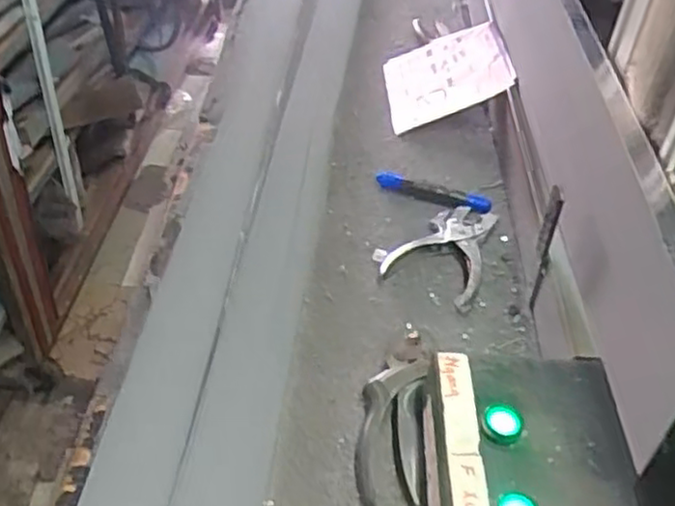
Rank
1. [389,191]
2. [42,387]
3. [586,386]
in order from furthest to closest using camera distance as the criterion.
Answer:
[42,387] > [389,191] > [586,386]

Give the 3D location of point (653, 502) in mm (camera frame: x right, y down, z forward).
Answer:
(205, 162, 469)

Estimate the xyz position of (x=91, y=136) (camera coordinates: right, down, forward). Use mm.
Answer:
(-557, -264, 1583)

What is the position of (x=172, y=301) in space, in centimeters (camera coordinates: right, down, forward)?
(-24.8, 7.3, 105.5)

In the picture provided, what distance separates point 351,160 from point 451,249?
0.178 metres

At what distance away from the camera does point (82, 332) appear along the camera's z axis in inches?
65.81

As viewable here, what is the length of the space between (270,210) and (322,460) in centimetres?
41.4

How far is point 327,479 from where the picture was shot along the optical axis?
0.561m

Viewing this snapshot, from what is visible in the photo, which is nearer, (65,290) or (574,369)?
(574,369)

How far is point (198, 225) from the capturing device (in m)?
0.994

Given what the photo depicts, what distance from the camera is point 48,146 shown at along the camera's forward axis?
1.396 metres

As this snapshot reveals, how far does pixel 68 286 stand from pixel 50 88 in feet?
1.628

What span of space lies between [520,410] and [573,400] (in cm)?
4.6

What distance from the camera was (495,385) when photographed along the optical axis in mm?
544

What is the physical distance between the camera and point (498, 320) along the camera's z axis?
0.690 m

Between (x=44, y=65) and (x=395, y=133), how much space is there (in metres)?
0.716

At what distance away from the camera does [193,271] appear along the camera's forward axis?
1.028m

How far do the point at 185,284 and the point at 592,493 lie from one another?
0.690 metres

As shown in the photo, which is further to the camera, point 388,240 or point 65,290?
point 65,290

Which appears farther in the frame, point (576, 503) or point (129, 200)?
point (129, 200)

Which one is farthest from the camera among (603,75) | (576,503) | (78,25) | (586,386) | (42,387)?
(42,387)

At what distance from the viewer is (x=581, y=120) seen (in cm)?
101.0

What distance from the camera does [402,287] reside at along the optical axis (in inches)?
28.33
